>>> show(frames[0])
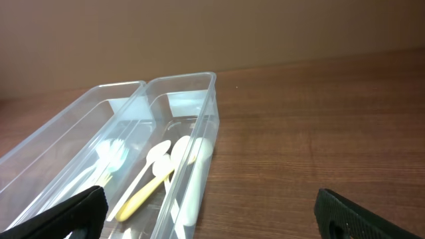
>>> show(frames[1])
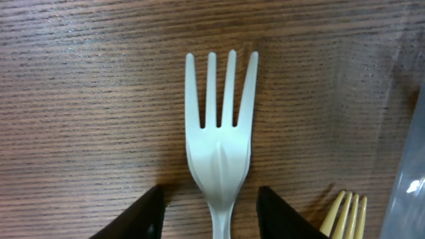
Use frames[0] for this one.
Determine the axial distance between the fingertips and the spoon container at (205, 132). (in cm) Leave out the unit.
20.7
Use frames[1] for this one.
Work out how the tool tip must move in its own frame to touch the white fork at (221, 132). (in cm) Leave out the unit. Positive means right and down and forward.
(+0.4, -3.0, +0.4)
